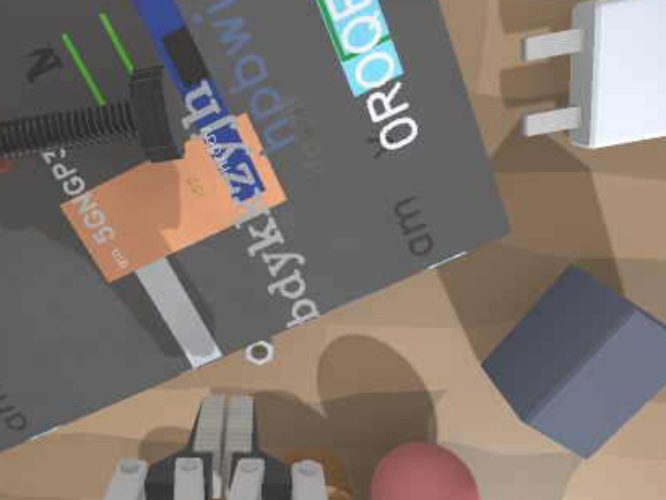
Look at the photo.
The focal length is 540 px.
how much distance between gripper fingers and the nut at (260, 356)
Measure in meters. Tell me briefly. The distance separating the nut at (260, 356) from the fingertips is 0.034m.
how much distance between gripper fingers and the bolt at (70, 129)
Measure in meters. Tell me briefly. The distance separating the bolt at (70, 129) from the fingertips is 0.098m.
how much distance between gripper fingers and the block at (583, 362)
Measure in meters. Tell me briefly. The distance separating the block at (583, 362) from the fingertips is 0.111m.
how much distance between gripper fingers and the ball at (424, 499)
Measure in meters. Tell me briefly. The distance separating the ball at (424, 499) from the fingertips is 0.075m.
